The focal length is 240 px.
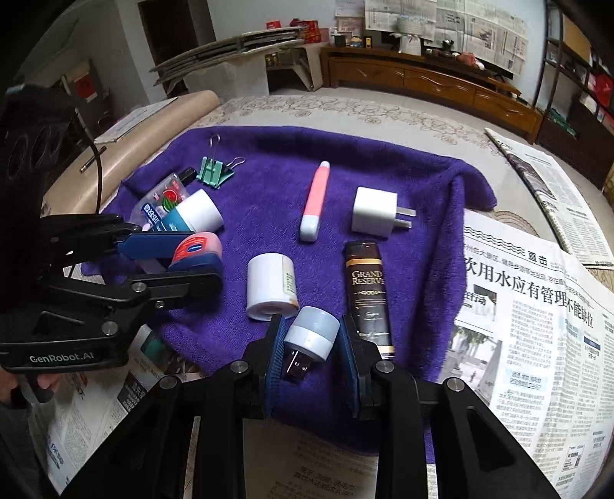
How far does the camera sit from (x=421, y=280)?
139mm

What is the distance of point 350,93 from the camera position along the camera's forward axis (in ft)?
4.782

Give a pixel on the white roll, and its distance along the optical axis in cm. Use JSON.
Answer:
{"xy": [270, 288], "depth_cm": 12.0}

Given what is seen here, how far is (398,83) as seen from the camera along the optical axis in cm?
131.6

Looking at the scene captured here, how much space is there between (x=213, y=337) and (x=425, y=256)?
0.150 metres

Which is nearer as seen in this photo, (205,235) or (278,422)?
(278,422)

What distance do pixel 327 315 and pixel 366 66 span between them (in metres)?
1.973

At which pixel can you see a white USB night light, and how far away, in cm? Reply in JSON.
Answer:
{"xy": [313, 334], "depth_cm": 10.5}

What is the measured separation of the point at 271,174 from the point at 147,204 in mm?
122

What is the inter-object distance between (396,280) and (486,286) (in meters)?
0.074

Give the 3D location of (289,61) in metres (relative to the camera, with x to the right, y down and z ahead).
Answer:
(-0.184, -1.653, 1.428)

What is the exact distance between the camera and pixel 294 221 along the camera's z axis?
179mm

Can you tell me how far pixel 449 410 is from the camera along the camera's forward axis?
0.177 ft

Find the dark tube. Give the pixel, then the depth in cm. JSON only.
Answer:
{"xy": [368, 291], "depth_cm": 13.2}

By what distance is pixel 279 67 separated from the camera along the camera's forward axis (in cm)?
146.4

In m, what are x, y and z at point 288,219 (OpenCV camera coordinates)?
(-0.018, -0.033, 0.181)

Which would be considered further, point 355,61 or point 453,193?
point 355,61

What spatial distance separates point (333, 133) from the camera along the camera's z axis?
0.645 ft

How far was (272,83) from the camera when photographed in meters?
1.718

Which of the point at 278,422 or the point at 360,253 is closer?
the point at 278,422
